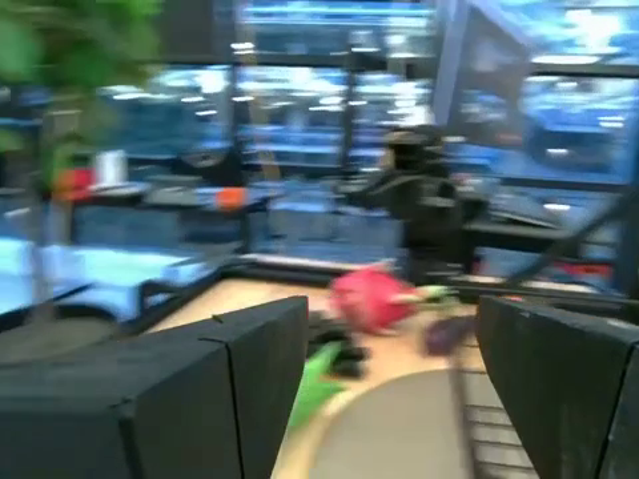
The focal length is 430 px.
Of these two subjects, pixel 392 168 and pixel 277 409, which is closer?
pixel 277 409

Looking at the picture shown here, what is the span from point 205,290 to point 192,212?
7.232 feet

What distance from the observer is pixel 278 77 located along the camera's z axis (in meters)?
2.855

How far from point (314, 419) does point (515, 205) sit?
0.940 metres

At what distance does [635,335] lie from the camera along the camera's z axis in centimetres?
6.2

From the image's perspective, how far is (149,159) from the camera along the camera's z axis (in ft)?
10.202

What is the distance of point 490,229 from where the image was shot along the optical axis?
107.8cm

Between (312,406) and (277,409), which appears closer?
(277,409)

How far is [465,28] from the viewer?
0.975 meters

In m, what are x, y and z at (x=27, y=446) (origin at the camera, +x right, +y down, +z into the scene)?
(-0.026, 0.018, 0.040)

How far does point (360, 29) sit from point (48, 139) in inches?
105.33

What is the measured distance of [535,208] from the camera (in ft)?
3.860

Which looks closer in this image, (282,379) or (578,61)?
(282,379)

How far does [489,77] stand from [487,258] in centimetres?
47.0

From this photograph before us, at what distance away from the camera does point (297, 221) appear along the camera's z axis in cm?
301.3

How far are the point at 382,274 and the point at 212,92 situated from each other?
8.560 ft

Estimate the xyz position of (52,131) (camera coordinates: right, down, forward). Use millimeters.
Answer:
(-207, -84, 351)

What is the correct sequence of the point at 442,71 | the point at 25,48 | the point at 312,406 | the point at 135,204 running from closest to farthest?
the point at 25,48
the point at 312,406
the point at 442,71
the point at 135,204

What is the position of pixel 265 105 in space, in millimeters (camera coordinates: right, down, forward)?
(-352, -889, 2911)

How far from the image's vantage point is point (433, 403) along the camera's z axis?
508 millimetres

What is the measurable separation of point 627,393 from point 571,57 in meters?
3.002

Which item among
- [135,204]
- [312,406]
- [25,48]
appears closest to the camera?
[25,48]

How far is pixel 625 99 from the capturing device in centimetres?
242.4
